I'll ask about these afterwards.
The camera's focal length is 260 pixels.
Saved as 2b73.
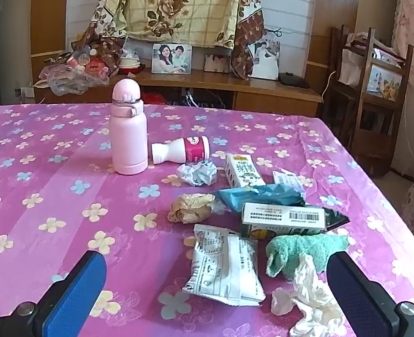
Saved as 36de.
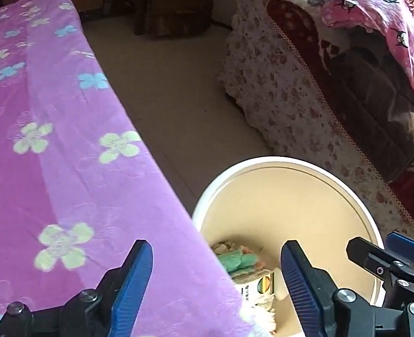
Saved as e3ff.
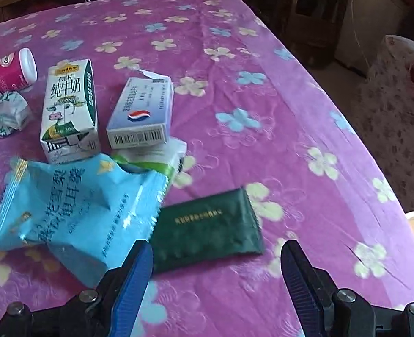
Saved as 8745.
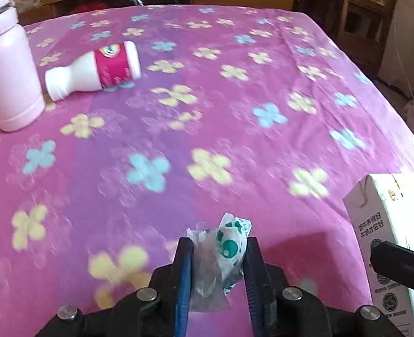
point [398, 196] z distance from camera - 0.13 meters
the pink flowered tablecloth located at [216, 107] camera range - 0.28 meters
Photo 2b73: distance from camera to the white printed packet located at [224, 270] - 0.25 meters
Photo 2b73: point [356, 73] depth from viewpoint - 1.33 meters
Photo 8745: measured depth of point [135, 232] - 0.18 meters
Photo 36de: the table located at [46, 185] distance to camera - 0.17 meters
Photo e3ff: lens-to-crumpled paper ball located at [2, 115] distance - 0.20 meters
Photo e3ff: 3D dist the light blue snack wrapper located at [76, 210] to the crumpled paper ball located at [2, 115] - 0.16 meters
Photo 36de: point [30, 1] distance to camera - 0.40 meters
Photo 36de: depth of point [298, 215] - 0.40 meters
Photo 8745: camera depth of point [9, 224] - 0.17 meters
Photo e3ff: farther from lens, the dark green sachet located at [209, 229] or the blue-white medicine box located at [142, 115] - the blue-white medicine box
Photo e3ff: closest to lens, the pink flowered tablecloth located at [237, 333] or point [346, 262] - the pink flowered tablecloth located at [237, 333]
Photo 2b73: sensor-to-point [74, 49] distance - 1.43 meters
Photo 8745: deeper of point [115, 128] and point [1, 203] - point [115, 128]
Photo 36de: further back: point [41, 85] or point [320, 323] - point [41, 85]
